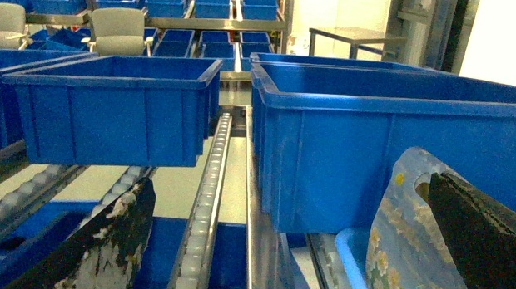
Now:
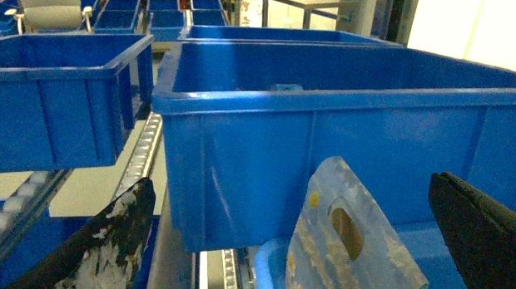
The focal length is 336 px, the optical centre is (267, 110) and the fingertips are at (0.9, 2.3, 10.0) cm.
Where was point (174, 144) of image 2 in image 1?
[278, 134]
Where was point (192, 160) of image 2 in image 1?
[291, 149]
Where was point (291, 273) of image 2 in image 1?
[375, 245]
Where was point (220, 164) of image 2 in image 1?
[313, 153]
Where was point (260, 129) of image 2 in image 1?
[348, 126]
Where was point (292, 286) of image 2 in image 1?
[375, 256]
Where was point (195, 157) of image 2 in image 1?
[294, 146]
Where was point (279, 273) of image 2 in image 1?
[357, 253]
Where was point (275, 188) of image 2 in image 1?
[355, 179]
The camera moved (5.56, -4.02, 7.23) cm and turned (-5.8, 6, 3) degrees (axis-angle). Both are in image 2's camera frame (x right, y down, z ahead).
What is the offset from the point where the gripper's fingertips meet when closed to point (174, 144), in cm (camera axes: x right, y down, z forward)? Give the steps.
Same point in image 1: (278, 134)
Lens distortion: small
Without the rotation = (278, 134) rotated by (5.8, -6, -3) degrees = (243, 100)
Shift in x = 243 − 174 = 69 px
Pixels from centre = 243 − 267 = -24 px
Depth = (focal length × move right − pixels from centre × move ahead) ÷ shift = (336 × 5.56 − (-24) × 7.23) ÷ 69 = (1868.16 − (-173.52)) ÷ 69 = 2041.68 ÷ 69 = 29.6 cm
Right of the camera = (x − centre x) × depth ÷ focal length = (174 − 267) × 29.6 ÷ 336 = -8.2 cm
Down from the camera = (y − centre y) × depth ÷ focal length = (144 − 110) × 29.6 ÷ 336 = 3.0 cm
From the fingertips = (right, down, depth) − fingertips = (-8.2, 3.0, 29.6) − (0.9, 2.3, 10.0) = (-9.1, 0.7, 19.6) cm
Would closing now pinch that exact spot? no
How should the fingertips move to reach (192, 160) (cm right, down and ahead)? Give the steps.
Same point in image 1: (291, 149)
Lens distortion: small
Without the rotation = (291, 149) rotated by (5.8, -6, -3) degrees = (257, 114)
Shift in x = 257 − 192 = 65 px
Pixels from centre = 257 − 267 = -10 px
Depth = (focal length × move right − pixels from centre × move ahead) ÷ shift = (336 × 5.56 − (-10) × 7.23) ÷ 65 = (1868.16 − (-72.3)) ÷ 65 = 1940.46 ÷ 65 = 29.9 cm
Right of the camera = (x − centre x) × depth ÷ focal length = (192 − 267) × 29.9 ÷ 336 = -6.7 cm
Down from the camera = (y − centre y) × depth ÷ focal length = (160 − 110) × 29.9 ÷ 336 = 4.4 cm
From the fingertips = (right, down, depth) − fingertips = (-6.7, 4.4, 29.9) − (0.9, 2.3, 10.0) = (-7.6, 2.1, 19.9) cm
Would closing now pinch that exact spot? no
